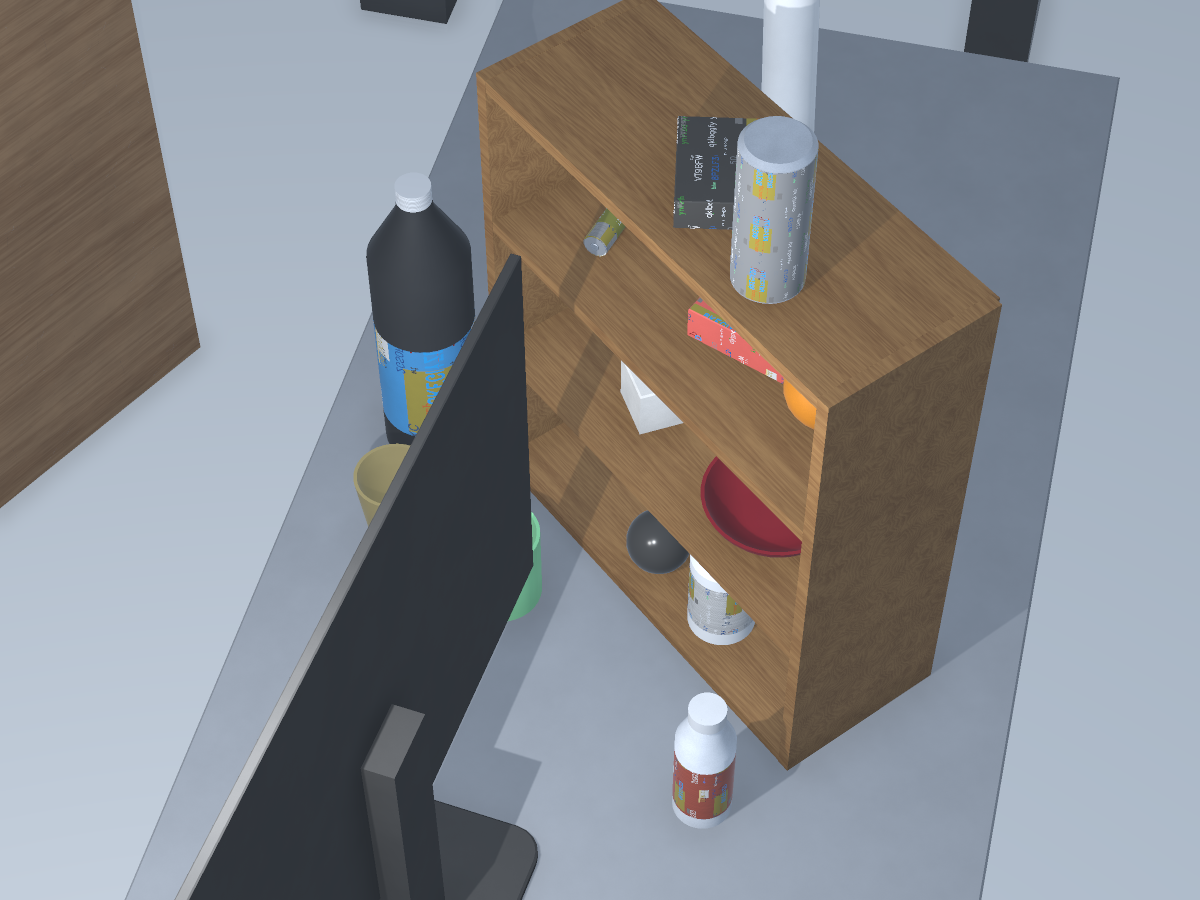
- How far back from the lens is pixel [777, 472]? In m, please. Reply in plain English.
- Somewhere near 1.74m.
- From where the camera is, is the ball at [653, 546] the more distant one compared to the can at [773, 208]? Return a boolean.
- true
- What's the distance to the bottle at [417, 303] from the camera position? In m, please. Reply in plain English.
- Maybe 1.98m.
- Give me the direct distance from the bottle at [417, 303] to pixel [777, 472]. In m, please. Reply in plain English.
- About 0.39m apart.
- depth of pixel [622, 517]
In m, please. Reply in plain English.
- Looks like 2.09m.
